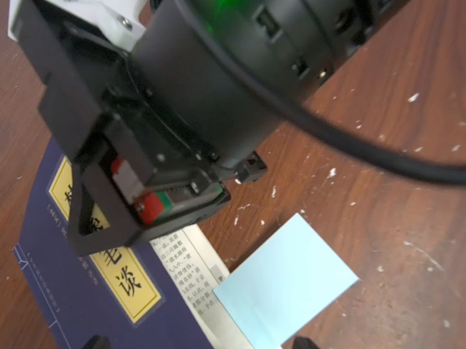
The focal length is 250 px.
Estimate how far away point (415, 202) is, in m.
0.174
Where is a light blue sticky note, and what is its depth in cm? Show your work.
Location: (294, 275)
Endpoints: (237, 324), (328, 245)
Apparent span = √((328 - 237)² + (324 - 245)²) = 121 px
Physical span ≈ 8.1 cm
Distance from the camera = focal length × physical span / apparent span = 250 × 8.1 / 121 = 16.7 cm
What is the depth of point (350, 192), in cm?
18.3
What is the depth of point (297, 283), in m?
0.175
